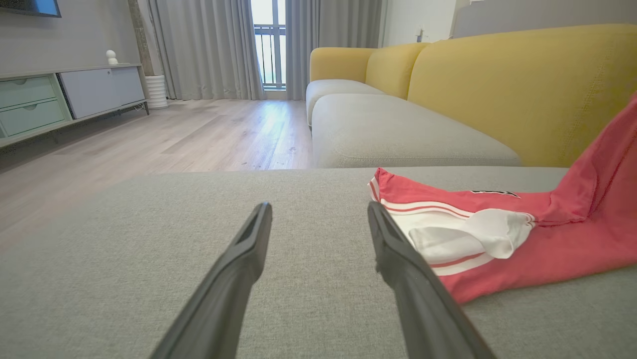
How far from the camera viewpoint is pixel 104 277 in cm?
21.4

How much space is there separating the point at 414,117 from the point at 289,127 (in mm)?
1432

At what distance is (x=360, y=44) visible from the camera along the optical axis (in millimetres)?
3235

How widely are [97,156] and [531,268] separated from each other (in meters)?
2.019

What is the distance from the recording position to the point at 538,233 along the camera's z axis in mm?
250

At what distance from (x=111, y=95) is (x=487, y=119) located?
2.664 m

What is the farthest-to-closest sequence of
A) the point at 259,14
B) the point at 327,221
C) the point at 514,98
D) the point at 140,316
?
1. the point at 259,14
2. the point at 514,98
3. the point at 327,221
4. the point at 140,316

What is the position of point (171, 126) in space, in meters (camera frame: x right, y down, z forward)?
(-1.286, -0.561, 2.109)

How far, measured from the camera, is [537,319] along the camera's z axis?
0.588 feet

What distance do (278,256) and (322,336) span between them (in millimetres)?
85

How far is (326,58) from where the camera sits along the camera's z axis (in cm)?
248.9

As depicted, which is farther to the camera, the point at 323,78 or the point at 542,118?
the point at 323,78

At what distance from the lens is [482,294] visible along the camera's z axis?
19.2cm

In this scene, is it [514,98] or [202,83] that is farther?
[202,83]

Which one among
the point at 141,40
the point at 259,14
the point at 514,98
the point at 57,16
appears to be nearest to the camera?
the point at 514,98

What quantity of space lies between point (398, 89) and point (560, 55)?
1.108m

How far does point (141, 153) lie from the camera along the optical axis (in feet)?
5.008

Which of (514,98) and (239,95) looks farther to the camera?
(239,95)

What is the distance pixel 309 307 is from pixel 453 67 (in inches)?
48.67

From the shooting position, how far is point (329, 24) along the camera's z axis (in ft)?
10.201

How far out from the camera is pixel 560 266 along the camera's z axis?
8.33 inches

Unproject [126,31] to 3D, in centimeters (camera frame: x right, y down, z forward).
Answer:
(-209.6, -173.9, 253.9)

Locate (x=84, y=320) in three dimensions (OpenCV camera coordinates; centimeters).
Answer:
(-18.1, 10.1, 17.8)
